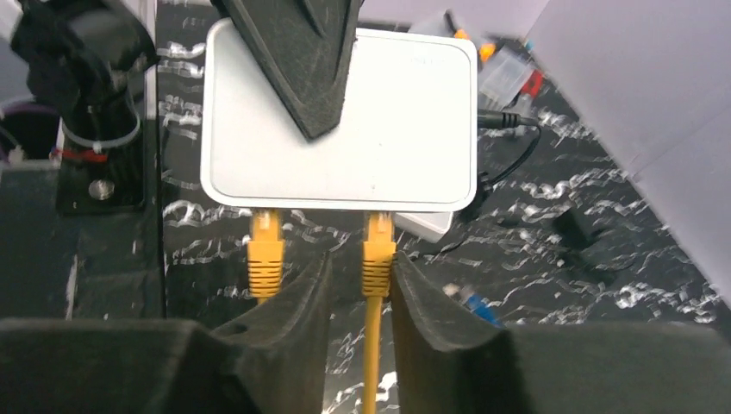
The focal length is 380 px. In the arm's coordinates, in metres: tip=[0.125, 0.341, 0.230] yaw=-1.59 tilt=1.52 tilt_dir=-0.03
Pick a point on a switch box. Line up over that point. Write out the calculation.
Switch box: at (345, 121)
Going straight down, the gripper lands at: (284, 377)
Gap right in the picture ≈ -0.010 m (measured in the arm's xy plane; from this camera angle, the point appears right of the landing spot)
Gap up in the picture ≈ 0.036 m
Picture right, in the arm's axes = (cos(yaw), sin(yaw)) = (cos(-1.59), sin(-1.59)) = (-0.019, -1.000)
Picture up, in the arm's axes = (-sin(yaw), cos(yaw)) = (1.000, -0.019)
Move = gap right × picture right + gap up × picture up = -0.010 × (-0.019, -1.000) + 0.036 × (1.000, -0.019) = (0.036, 0.009) m
Goal = tip + move = (0.125, 0.341) + (0.036, 0.009) = (0.161, 0.350) m
Length of the move = √(0.036² + 0.009²) = 0.037 m
Lined up to begin with (within 0.02 m)? 0.037 ≥ 0.02, so no
